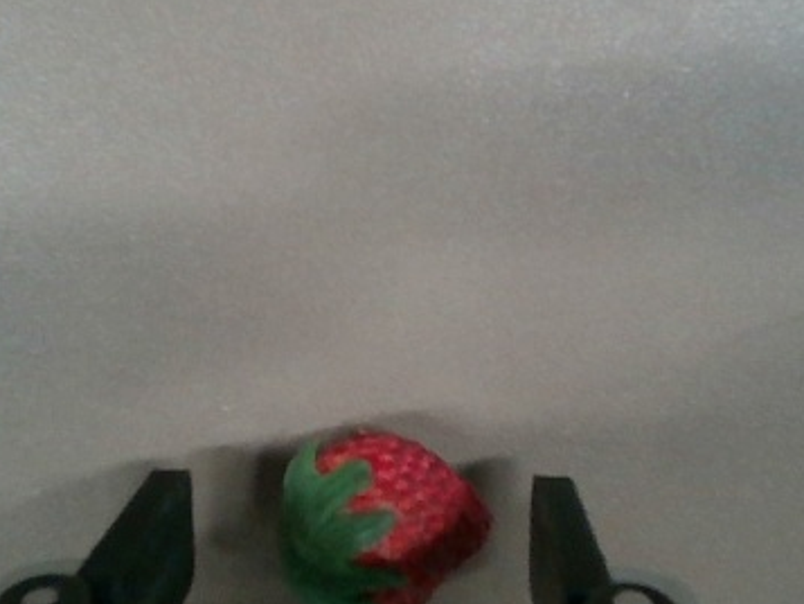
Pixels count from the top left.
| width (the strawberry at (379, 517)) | 31 mm |
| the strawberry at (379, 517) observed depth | 137 mm |
